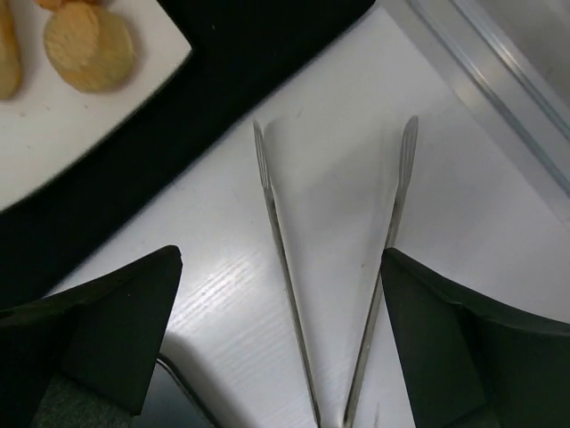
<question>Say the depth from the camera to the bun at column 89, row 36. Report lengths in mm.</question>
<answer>254</answer>
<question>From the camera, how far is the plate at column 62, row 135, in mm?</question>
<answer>288</answer>
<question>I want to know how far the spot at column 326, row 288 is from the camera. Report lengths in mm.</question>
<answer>290</answer>
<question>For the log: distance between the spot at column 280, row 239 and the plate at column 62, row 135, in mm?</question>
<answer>201</answer>
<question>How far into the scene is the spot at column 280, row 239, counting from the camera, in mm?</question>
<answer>293</answer>
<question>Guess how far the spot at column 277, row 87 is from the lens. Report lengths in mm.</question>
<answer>291</answer>
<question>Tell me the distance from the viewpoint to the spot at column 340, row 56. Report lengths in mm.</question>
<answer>293</answer>
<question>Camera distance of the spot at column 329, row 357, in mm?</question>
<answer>288</answer>
